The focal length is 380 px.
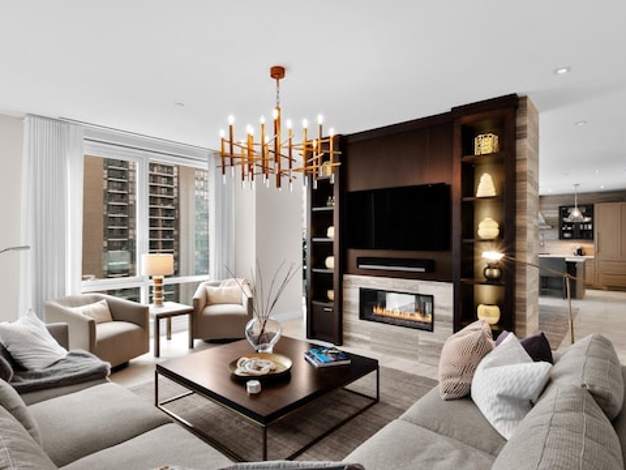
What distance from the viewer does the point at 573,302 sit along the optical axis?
319 inches

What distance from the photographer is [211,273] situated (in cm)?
558

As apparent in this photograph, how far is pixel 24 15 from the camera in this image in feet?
7.05

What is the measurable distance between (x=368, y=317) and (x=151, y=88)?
3364mm

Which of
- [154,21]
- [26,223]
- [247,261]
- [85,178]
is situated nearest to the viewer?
[154,21]

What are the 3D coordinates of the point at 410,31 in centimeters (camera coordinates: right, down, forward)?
(59, -125, 247)

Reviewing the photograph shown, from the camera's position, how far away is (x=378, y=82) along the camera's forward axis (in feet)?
10.6

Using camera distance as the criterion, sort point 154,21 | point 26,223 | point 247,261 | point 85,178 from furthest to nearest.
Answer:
point 247,261 → point 85,178 → point 26,223 → point 154,21

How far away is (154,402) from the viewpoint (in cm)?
290

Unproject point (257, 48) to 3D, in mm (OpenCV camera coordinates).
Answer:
(-380, -1243, 2599)

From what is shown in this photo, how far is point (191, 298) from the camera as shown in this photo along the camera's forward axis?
555 cm

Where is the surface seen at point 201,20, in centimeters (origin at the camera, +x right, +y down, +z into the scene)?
(-66, -126, 226)

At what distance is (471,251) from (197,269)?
373cm

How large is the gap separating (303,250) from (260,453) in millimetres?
4369

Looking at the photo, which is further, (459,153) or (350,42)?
(459,153)

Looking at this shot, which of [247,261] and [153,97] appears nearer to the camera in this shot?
[153,97]

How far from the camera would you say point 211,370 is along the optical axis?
2634 millimetres

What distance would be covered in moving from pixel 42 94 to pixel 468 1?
3.43 meters

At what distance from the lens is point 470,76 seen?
3154mm

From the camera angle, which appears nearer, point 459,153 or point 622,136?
point 459,153

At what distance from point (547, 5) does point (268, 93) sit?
6.67ft

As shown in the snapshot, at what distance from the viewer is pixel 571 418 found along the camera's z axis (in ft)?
3.66

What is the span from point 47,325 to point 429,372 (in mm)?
3399
